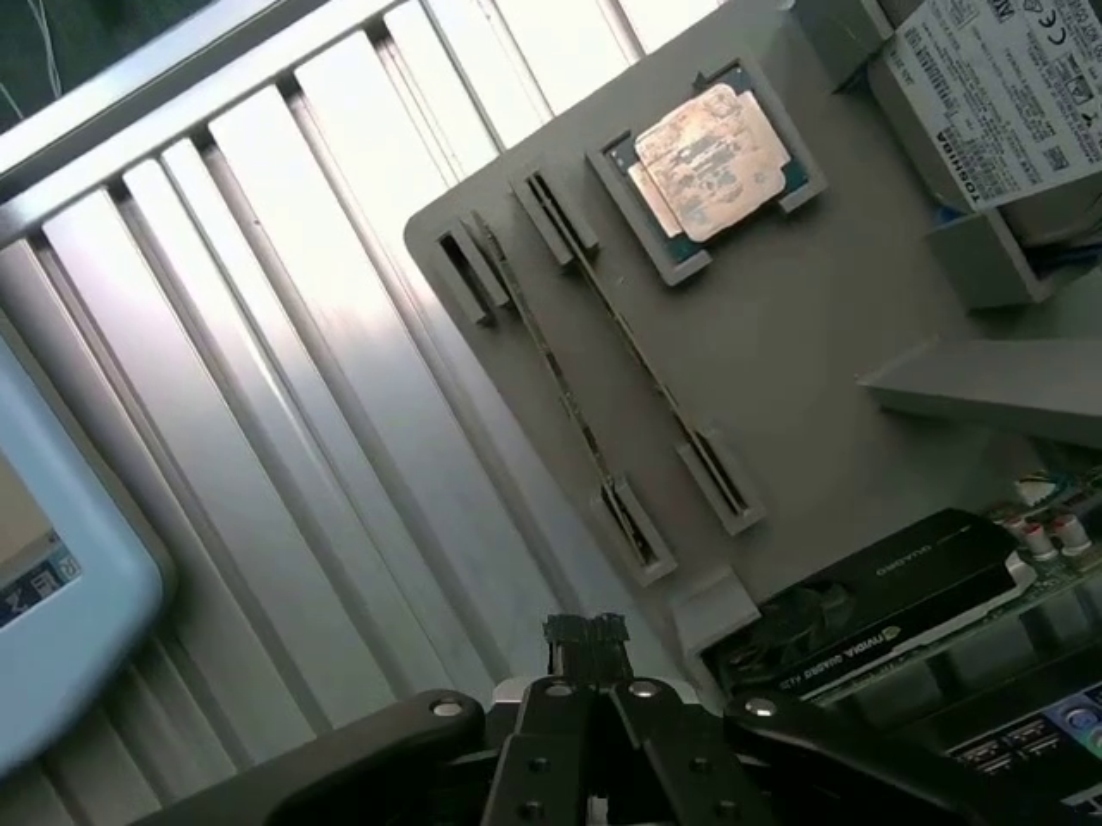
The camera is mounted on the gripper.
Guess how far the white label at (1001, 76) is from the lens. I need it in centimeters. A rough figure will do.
18 centimeters
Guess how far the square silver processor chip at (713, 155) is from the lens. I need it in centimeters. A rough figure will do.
23 centimeters
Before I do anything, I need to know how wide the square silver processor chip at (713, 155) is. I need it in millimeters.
48 millimeters
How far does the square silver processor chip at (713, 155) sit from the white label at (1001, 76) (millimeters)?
83 millimeters
